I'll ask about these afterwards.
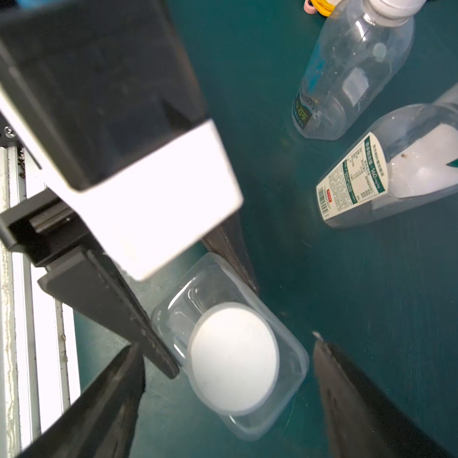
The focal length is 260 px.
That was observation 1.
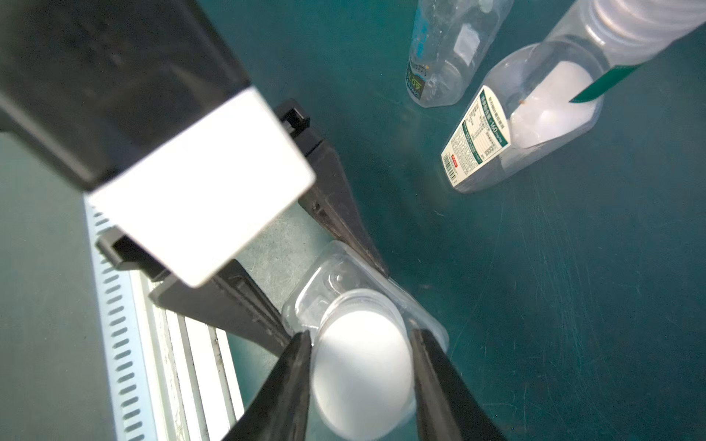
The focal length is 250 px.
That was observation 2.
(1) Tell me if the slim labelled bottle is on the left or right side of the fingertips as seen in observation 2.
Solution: right
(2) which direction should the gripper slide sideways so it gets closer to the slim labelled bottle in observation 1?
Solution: right
